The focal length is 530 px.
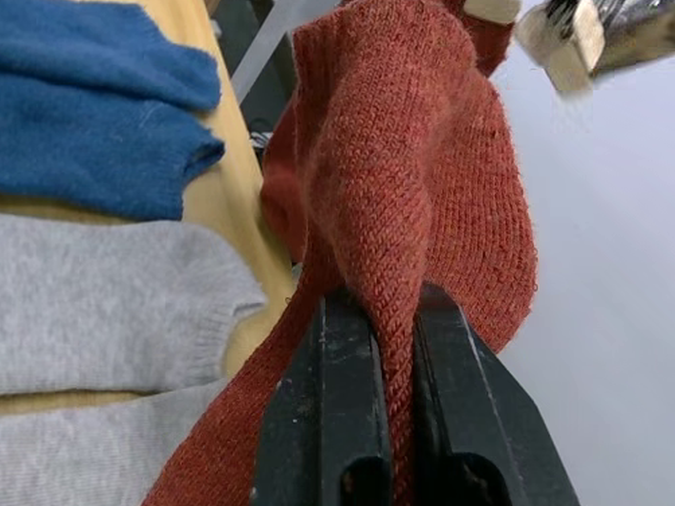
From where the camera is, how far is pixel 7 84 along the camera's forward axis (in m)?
0.273

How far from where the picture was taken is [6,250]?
0.226 m

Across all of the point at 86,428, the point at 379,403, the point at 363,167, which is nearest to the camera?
the point at 379,403

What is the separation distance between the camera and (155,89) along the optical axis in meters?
0.334

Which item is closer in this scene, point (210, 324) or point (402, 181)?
point (402, 181)

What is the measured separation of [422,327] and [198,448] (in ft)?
0.180

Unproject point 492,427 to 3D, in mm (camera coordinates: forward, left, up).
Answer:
(62, -18, -20)

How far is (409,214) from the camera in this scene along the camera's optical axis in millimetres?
85

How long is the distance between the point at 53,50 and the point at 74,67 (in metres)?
0.016

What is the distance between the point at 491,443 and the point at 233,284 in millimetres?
235

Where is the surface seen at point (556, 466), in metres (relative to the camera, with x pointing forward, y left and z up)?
(0.060, -0.025, -0.024)

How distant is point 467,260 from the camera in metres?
0.111

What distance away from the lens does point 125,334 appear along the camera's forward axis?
23.9 centimetres

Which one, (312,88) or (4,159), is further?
(4,159)

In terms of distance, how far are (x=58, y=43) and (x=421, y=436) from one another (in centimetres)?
33.8

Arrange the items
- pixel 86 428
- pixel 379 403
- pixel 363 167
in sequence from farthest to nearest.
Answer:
pixel 86 428, pixel 363 167, pixel 379 403

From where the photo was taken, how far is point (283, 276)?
31.8cm

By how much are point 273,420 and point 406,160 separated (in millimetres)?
49

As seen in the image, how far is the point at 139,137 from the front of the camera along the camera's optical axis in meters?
0.311

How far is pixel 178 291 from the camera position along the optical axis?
26.8 centimetres

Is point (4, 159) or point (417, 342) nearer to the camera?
point (417, 342)

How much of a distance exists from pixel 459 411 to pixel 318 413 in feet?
0.055

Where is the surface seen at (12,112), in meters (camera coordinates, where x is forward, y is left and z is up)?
(0.267, 0.168, 0.072)
